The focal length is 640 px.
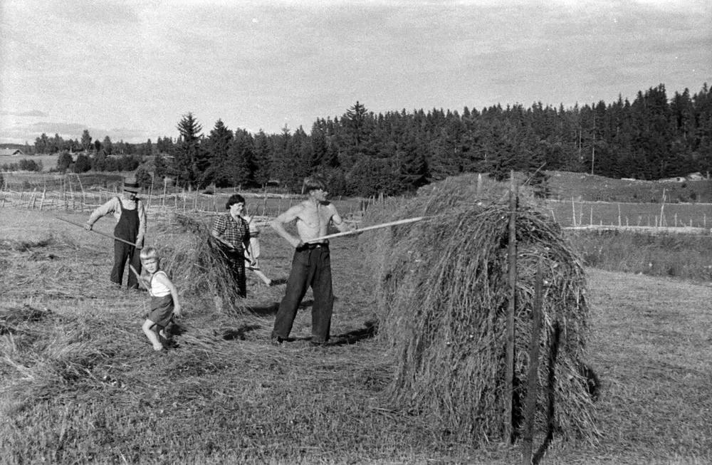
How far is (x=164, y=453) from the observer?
4.31 m

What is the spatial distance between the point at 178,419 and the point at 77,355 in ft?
4.92

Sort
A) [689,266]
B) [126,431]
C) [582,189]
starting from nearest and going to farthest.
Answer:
1. [126,431]
2. [689,266]
3. [582,189]

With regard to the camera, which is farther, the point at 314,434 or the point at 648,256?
the point at 648,256

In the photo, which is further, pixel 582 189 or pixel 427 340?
pixel 582 189

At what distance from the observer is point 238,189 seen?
5294cm

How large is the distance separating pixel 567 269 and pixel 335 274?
10009 millimetres

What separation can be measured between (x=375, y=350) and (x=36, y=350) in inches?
140

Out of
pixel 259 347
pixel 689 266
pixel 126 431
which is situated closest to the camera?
pixel 126 431

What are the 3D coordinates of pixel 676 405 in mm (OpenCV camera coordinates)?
(2975, 1608, 5902)

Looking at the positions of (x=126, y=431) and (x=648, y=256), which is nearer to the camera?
(x=126, y=431)

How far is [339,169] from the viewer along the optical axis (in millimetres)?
71438

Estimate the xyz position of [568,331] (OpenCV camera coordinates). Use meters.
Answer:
(1.67, 0.78, 4.99)

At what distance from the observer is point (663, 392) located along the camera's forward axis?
6293 mm

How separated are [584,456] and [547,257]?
150 cm

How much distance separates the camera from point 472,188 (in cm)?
691

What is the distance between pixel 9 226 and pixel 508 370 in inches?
838

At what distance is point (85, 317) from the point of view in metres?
7.25

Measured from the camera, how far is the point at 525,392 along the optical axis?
491 cm

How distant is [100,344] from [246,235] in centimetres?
403

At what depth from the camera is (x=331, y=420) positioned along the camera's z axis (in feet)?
16.3

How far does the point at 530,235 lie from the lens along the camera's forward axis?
16.5ft

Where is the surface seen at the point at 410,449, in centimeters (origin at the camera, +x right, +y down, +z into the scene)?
(39, 157, 458)
